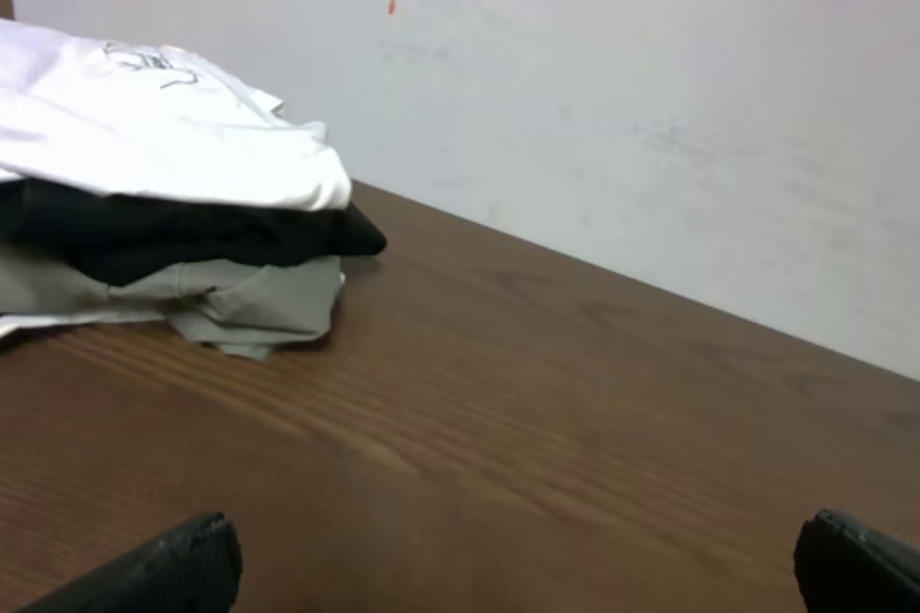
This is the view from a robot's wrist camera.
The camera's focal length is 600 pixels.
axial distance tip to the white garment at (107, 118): 9 inches
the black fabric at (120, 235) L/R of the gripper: left
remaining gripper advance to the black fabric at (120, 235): 8 inches
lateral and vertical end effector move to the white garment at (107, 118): 8 inches left, 2 inches up
